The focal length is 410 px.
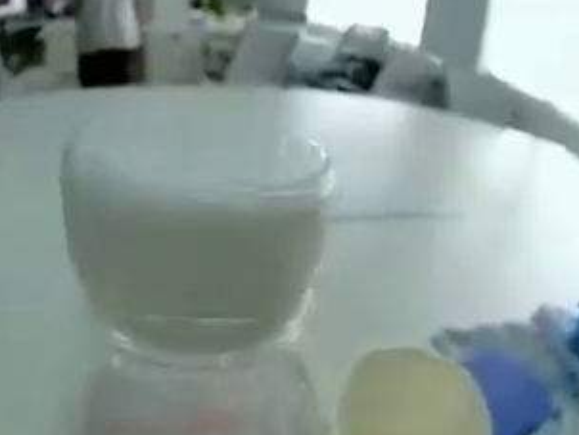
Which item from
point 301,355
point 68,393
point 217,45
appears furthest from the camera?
point 217,45

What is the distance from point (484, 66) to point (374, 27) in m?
0.847

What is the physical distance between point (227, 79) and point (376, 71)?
134.3cm

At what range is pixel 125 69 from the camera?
2.373 m

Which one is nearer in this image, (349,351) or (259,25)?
(349,351)

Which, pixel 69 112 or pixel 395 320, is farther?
pixel 69 112

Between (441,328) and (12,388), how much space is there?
30.8cm

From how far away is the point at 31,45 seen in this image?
8.809ft

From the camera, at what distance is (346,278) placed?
0.333 meters

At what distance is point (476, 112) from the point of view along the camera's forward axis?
4.733 feet

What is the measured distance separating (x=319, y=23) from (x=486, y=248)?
13.524ft

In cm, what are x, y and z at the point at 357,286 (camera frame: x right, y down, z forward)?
(5.7, 5.4, 32.8)

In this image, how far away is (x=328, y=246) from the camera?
37.2 centimetres

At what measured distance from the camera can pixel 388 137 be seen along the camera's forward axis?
76.7 centimetres

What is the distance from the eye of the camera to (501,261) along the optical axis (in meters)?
0.436

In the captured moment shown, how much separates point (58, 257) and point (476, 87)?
5.390 ft

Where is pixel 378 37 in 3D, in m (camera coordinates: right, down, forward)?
(0.698, -1.296, 2.708)

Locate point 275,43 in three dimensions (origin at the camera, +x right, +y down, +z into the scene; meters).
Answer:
(-0.023, -0.695, 1.531)

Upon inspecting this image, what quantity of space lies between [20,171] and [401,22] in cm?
344.9

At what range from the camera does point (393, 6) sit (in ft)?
10.372

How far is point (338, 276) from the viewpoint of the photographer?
0.334 meters

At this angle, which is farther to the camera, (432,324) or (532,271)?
(532,271)

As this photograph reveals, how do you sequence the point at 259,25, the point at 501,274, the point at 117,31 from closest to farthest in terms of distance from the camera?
the point at 501,274 < the point at 259,25 < the point at 117,31
